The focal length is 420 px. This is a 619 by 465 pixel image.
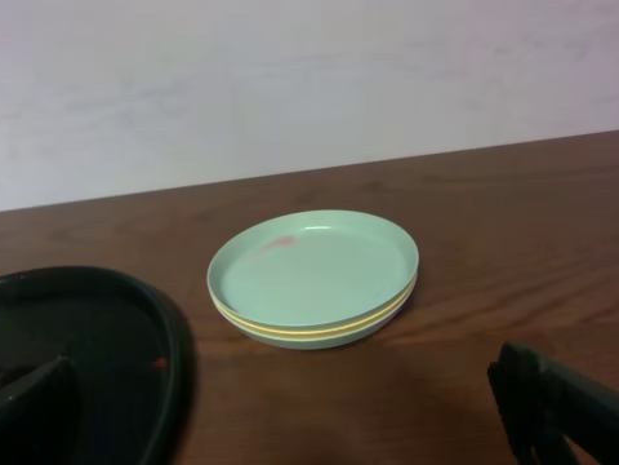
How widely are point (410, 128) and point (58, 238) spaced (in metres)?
0.495

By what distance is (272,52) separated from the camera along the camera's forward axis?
1.738ft

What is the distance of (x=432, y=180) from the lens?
0.545 metres

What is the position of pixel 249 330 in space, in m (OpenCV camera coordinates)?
(-0.047, 0.075, 0.320)

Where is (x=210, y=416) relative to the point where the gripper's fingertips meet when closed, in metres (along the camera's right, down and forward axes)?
(-0.060, 0.091, 0.186)

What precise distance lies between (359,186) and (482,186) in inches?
5.80

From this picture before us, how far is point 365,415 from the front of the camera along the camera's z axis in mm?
272

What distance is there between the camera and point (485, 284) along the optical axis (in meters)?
0.367

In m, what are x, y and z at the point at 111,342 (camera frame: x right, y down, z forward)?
(-0.169, 0.094, 0.343)

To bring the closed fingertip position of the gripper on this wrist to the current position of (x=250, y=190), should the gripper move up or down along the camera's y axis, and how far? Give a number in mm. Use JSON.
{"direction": "up", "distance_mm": 93}

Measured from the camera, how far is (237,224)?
50.3 centimetres

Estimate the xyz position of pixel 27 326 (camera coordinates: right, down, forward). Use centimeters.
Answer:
(-26.5, 8.8, 37.2)

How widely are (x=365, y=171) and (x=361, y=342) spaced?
0.317 meters

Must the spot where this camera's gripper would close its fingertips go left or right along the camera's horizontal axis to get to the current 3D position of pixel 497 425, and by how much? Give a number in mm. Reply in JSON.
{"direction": "right", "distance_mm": 120}

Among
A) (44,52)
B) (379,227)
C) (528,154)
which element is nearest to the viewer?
(379,227)

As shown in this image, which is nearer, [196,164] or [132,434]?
[132,434]

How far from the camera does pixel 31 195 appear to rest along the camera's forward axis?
605mm

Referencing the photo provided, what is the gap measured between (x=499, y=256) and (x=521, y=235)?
0.145ft

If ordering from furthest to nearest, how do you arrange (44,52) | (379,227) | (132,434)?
1. (44,52)
2. (379,227)
3. (132,434)

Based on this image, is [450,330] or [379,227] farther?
[379,227]

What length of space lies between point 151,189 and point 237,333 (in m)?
0.354

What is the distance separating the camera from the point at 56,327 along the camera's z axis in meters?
0.368

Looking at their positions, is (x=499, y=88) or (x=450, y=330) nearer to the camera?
(x=450, y=330)

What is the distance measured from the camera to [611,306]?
333mm

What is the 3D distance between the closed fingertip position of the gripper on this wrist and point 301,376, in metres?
0.219

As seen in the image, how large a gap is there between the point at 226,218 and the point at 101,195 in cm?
23.7

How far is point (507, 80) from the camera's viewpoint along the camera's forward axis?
57.0 cm
